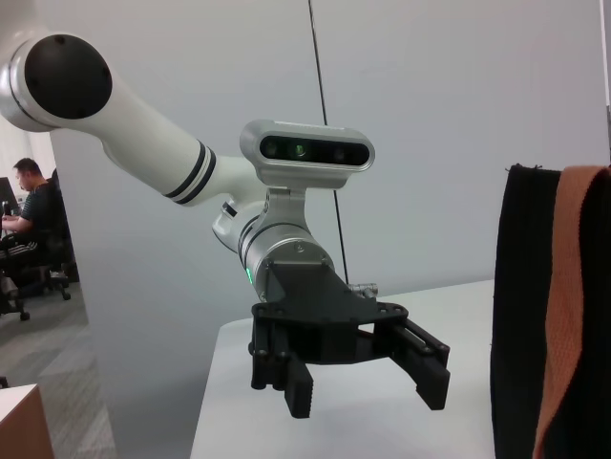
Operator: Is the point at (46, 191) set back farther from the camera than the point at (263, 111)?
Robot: yes
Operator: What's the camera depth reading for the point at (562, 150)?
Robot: about 83.1 centimetres
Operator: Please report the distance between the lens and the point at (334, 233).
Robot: about 82.8 centimetres
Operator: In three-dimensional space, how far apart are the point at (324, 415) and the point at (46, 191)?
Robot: about 416.7 centimetres
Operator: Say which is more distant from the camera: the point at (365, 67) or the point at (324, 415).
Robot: the point at (365, 67)
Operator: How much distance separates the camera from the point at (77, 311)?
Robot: about 387.8 centimetres
